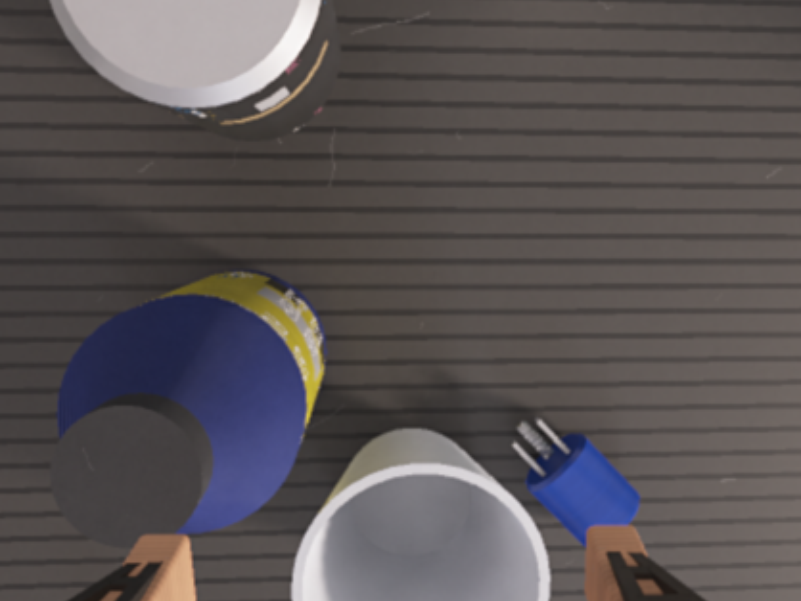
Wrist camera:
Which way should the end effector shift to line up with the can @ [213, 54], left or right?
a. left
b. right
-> a
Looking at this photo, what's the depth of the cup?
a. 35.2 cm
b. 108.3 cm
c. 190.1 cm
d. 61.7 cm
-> a
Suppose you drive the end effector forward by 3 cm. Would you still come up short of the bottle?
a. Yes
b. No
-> a
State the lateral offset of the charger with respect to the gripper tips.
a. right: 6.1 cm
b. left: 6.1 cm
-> a
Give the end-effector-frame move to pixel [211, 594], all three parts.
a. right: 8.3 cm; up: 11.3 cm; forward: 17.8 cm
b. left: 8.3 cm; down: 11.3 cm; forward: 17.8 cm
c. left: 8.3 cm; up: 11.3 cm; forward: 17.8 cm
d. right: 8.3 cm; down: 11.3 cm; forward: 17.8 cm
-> b
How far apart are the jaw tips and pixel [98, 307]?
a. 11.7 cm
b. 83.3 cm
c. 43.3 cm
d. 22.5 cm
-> d
